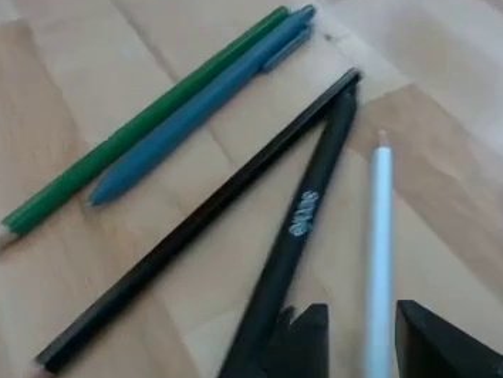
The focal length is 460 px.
How far forward until the jaws are level with the teal-blue pen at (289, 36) in millimetres?
141 millimetres from the fingertips.

Tell me the sideways offset of the green pencil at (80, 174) relative to the end effector. Use millimetres.
Maybe 96 millimetres to the left.

What's the end-effector-frame vertical offset between the gripper's line and the green pencil in millimetres?
You need 22 millimetres up.

